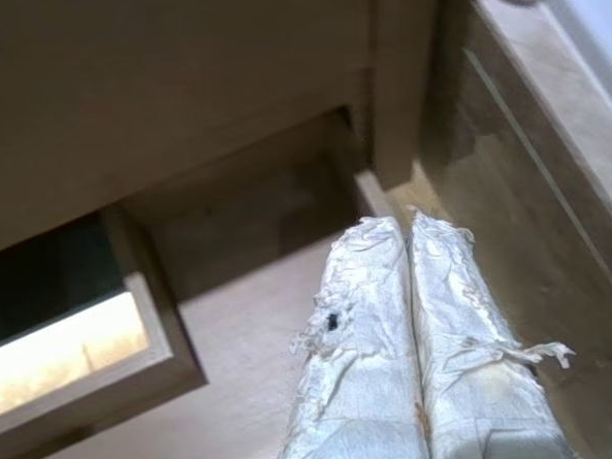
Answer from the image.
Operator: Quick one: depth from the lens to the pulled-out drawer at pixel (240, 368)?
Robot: 760 millimetres
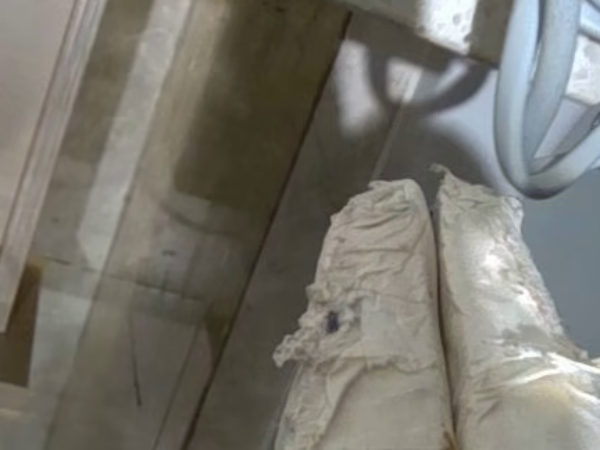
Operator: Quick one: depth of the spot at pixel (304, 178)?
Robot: 455 millimetres
